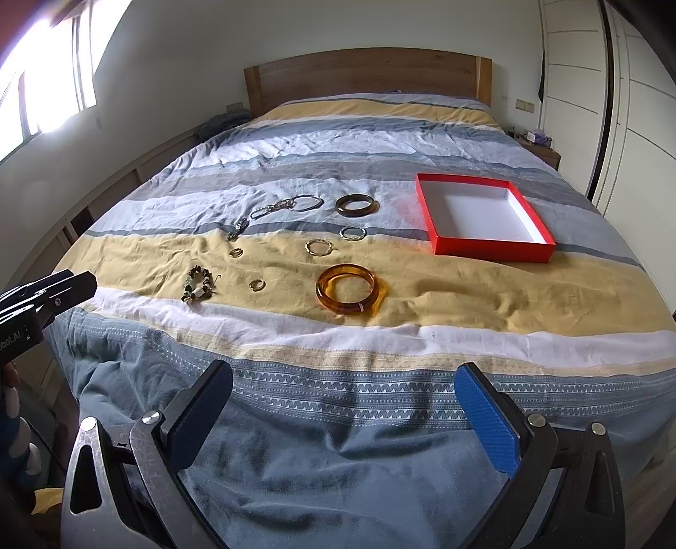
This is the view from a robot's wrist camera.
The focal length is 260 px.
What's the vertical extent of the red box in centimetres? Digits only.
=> 3.5
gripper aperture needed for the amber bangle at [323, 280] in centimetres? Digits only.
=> 7.6
